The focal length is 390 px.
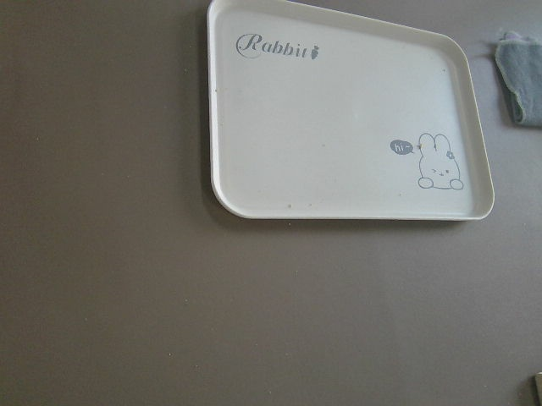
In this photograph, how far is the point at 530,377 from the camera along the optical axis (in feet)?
1.30

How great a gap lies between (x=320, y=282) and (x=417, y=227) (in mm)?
124

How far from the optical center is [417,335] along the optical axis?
36.4cm

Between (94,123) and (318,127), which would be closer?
(94,123)

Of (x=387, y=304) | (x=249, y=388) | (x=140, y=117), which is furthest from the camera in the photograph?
(x=387, y=304)

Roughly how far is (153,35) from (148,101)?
65mm

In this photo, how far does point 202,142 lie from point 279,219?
0.307 ft

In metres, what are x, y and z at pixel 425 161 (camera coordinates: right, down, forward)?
(0.163, -0.047, 0.416)

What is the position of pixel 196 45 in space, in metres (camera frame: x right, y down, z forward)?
(-0.069, -0.146, 0.359)

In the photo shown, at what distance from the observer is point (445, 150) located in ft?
1.41

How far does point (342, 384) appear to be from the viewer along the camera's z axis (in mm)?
328

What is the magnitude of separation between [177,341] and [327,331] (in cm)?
12.5

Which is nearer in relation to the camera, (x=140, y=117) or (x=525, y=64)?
(x=140, y=117)

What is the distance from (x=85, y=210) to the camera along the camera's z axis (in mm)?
294

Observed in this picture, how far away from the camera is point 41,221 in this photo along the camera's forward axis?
0.925ft

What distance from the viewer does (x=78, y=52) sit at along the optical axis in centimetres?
32.0

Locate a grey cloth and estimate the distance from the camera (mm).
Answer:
(520,81), 494 mm

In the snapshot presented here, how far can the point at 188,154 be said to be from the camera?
0.33 m
